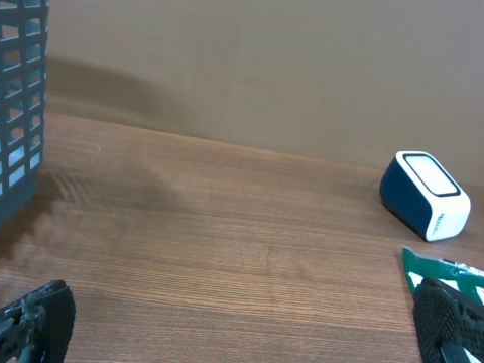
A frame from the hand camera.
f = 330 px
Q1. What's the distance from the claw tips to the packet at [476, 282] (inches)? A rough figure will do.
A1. approx. 16 inches

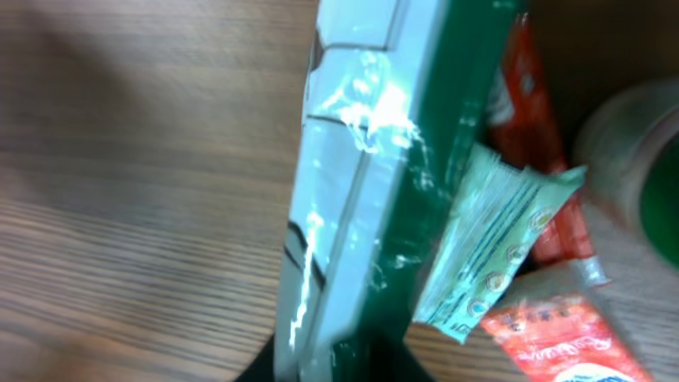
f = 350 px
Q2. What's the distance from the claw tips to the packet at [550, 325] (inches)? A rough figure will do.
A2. approx. 5 inches

